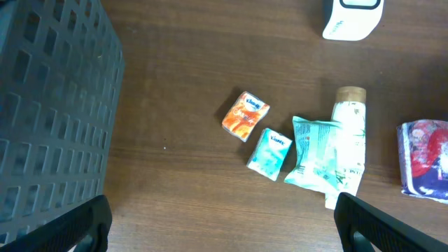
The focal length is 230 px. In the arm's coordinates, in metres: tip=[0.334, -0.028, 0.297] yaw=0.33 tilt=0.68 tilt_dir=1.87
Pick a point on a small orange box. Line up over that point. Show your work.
Small orange box: at (248, 111)
Going straight down, the gripper lands at: (219, 185)
Gap right in the image ≈ 0.048 m
Gap up in the image ≈ 0.126 m
Image right, in the arm's axes = (cos(yaw), sin(yaw)) = (cos(0.33), sin(0.33)) = (0.946, 0.324)
Image up, in the arm's axes = (-sin(yaw), cos(yaw)) = (-0.324, 0.946)
Move = gap right * image right + gap up * image up = 0.048 * (0.946, 0.324) + 0.126 * (-0.324, 0.946) = (0.005, 0.135) m
New position = tip + move = (0.334, -0.028) + (0.005, 0.135) = (0.339, 0.107) m
Distance to move = sqrt(0.005^2 + 0.135^2) = 0.135 m
Lined up to begin with (within 0.02 m)? 0.135 >= 0.02, so no
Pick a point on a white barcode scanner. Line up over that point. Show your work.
White barcode scanner: at (352, 16)
Going straight down, the gripper lands at: (219, 185)
Gap right in the image ≈ 0.234 m
Gap up in the image ≈ 0.296 m
Image right, in the arm's axes = (cos(yaw), sin(yaw)) = (cos(0.33), sin(0.33)) = (0.946, 0.324)
Image up, in the arm's axes = (-sin(yaw), cos(yaw)) = (-0.324, 0.946)
Move = gap right * image right + gap up * image up = 0.234 * (0.946, 0.324) + 0.296 * (-0.324, 0.946) = (0.125, 0.356) m
New position = tip + move = (0.334, -0.028) + (0.125, 0.356) = (0.459, 0.328) m
Distance to move = sqrt(0.125^2 + 0.356^2) = 0.377 m
Lined up to begin with (within 0.02 m)? 0.377 >= 0.02, so no
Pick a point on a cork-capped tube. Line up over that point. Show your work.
Cork-capped tube: at (348, 94)
Going straight down, the gripper lands at: (219, 185)
Gap right in the image ≈ 0.220 m
Gap up in the image ≈ 0.156 m
Image right, in the arm's axes = (cos(yaw), sin(yaw)) = (cos(0.33), sin(0.33)) = (0.946, 0.324)
Image up, in the arm's axes = (-sin(yaw), cos(yaw)) = (-0.324, 0.946)
Move = gap right * image right + gap up * image up = 0.220 * (0.946, 0.324) + 0.156 * (-0.324, 0.946) = (0.158, 0.219) m
New position = tip + move = (0.334, -0.028) + (0.158, 0.219) = (0.492, 0.191) m
Distance to move = sqrt(0.158^2 + 0.219^2) = 0.270 m
Lined up to begin with (within 0.02 m)? 0.270 >= 0.02, so no
